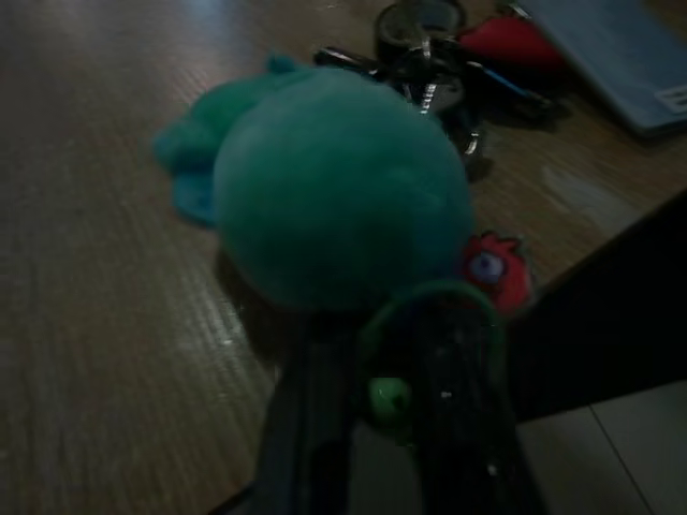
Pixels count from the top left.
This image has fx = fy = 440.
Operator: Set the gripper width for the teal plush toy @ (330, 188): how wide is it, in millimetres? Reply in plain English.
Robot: Width-wise, the teal plush toy @ (330, 188) comes in at 57 mm.
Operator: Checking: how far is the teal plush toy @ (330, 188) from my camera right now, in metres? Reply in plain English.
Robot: The camera is separated from the teal plush toy @ (330, 188) by 0.085 m.
